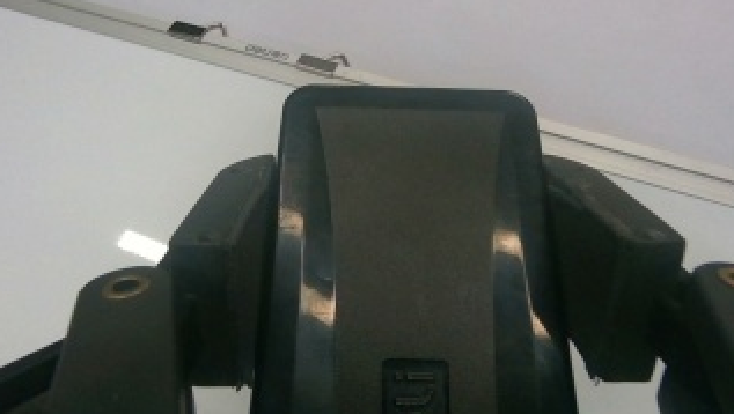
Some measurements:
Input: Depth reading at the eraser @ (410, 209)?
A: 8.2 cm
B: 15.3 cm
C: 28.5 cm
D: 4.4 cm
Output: A
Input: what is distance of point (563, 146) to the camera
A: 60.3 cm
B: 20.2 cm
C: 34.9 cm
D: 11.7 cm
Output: B
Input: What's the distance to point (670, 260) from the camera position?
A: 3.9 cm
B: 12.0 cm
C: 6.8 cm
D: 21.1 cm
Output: C
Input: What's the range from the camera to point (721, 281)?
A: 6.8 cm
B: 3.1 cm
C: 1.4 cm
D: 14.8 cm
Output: A
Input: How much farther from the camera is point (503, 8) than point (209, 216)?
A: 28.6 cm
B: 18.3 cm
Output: B
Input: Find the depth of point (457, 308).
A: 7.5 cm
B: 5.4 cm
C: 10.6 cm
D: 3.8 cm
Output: A
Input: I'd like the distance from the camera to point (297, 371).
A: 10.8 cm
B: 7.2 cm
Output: B
